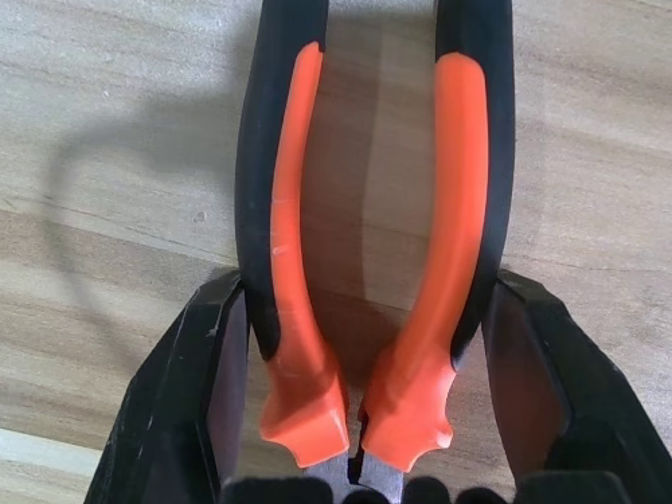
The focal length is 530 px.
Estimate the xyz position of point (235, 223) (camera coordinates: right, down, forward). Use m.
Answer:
(-0.020, -0.006, 0.108)

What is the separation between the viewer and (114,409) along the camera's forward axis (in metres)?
0.131

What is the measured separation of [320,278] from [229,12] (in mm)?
60

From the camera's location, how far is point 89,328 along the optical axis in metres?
0.126

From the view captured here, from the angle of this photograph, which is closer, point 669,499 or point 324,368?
point 669,499

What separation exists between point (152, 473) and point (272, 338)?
43 millimetres

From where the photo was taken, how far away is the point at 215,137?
0.115m

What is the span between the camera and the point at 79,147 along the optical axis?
11.5 cm

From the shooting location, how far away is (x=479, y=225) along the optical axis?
103 millimetres

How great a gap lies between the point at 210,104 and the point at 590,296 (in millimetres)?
96

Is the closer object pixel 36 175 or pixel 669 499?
pixel 669 499

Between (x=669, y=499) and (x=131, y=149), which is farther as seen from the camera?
(x=131, y=149)

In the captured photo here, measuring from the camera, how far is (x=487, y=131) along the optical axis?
3.91 inches

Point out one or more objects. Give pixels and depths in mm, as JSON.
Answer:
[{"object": "pliers", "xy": [450, 243], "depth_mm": 104}]

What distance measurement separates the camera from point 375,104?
113 mm

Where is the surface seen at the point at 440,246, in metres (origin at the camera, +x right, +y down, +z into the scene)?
(0.021, -0.001, 0.105)

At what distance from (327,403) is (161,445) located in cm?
4.3

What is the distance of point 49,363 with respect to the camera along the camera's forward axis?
0.128 m
